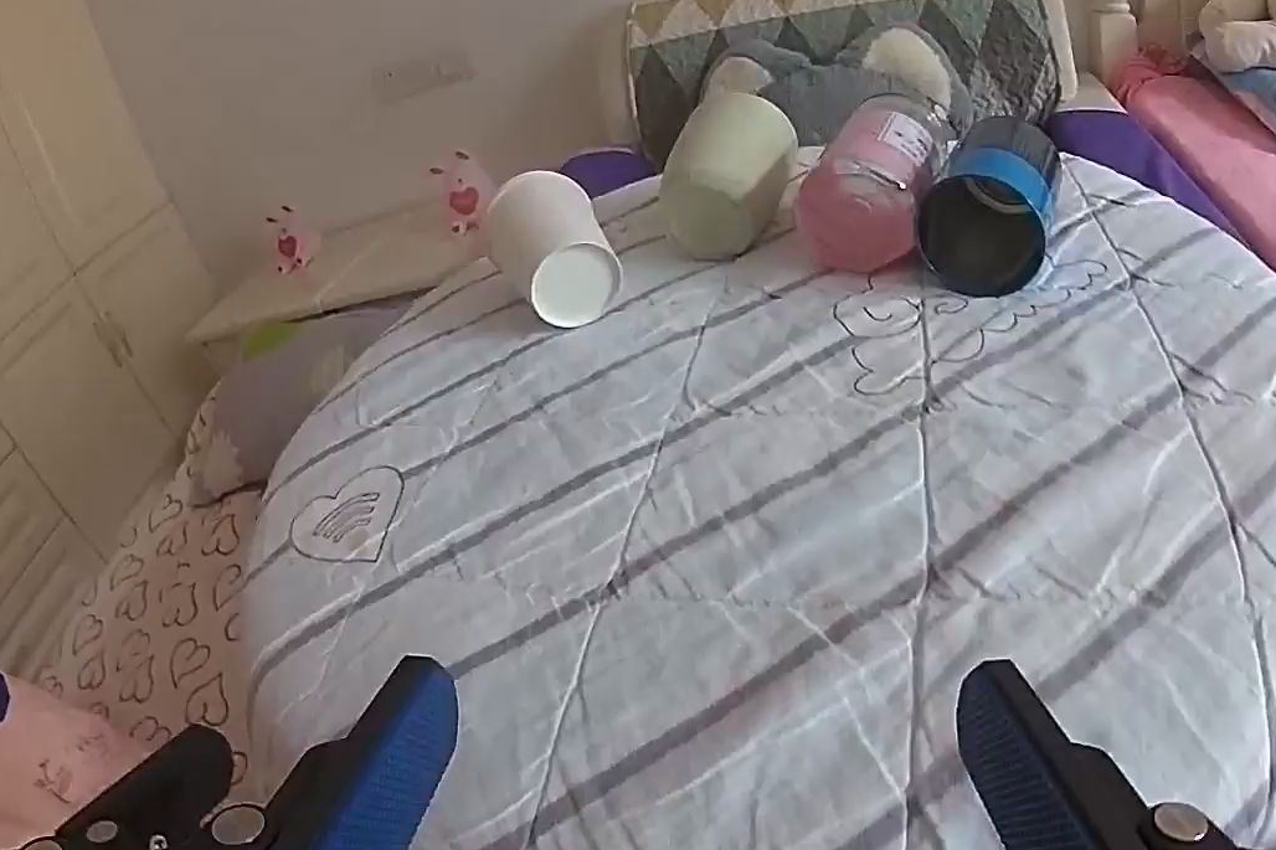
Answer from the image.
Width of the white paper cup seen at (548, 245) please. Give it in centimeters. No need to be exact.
6
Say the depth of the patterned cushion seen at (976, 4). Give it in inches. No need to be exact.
37
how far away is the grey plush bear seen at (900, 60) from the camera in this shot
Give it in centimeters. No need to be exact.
92
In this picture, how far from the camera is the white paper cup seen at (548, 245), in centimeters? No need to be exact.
39
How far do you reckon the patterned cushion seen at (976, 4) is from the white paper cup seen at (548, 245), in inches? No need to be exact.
37
